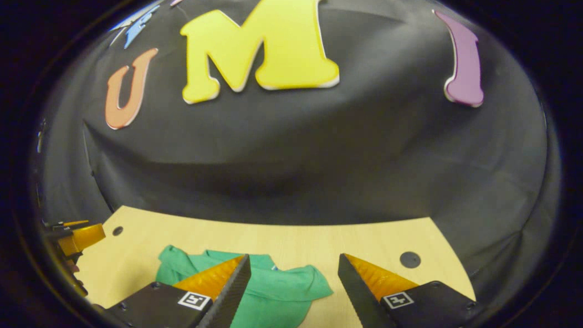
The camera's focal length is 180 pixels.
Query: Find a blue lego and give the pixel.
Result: no blue lego in view
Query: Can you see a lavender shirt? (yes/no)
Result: no
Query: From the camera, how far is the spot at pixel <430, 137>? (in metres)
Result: 0.292
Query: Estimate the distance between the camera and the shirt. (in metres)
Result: 0.195
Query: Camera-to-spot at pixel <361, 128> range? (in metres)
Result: 0.317
